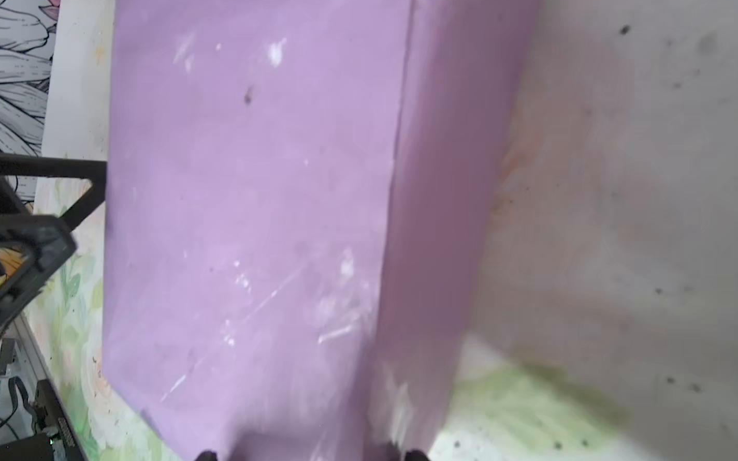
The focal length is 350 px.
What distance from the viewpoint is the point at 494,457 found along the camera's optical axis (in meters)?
0.130

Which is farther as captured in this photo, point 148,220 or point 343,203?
point 148,220

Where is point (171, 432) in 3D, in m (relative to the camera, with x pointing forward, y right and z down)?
(0.102, -0.067, 0.064)

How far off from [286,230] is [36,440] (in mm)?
455

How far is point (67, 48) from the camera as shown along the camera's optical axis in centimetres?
37.9

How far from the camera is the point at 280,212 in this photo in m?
0.084

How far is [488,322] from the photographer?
136 mm

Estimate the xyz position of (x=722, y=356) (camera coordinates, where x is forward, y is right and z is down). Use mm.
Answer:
(109, 94, 33)

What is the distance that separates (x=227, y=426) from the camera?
0.293ft

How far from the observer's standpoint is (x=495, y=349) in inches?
5.27

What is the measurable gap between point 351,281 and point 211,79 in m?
0.069

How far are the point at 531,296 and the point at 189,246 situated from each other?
11.7cm

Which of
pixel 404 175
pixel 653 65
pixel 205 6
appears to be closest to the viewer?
pixel 404 175

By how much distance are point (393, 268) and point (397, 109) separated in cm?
2.9

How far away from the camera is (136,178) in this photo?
0.390 ft

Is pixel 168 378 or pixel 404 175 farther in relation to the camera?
pixel 168 378

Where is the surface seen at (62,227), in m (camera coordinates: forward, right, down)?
(0.110, -0.111, -0.002)

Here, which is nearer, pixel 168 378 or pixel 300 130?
pixel 300 130

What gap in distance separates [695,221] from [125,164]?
18.4cm

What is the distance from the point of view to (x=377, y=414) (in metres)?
0.076

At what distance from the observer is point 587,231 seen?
0.126 metres

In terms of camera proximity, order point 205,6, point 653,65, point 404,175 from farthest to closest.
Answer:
point 653,65 → point 205,6 → point 404,175

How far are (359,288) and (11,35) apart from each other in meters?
0.623
